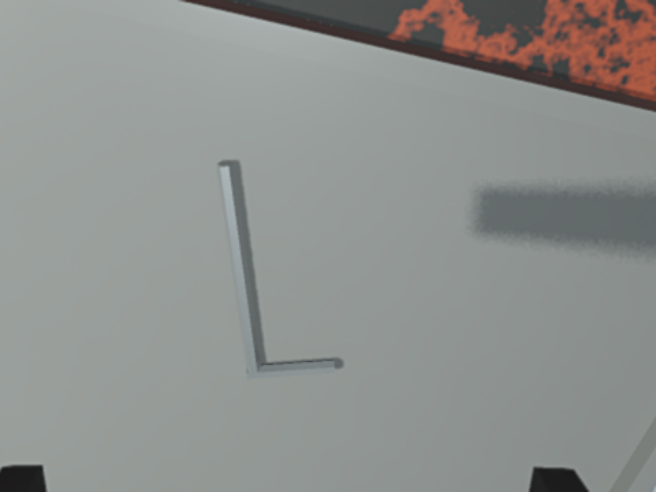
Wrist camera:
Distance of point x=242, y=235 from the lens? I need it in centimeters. Around 22.3 centimeters.
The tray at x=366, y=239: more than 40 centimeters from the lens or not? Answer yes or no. No.
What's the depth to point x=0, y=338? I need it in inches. Around 9.5 inches.
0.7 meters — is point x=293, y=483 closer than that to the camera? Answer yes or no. Yes.
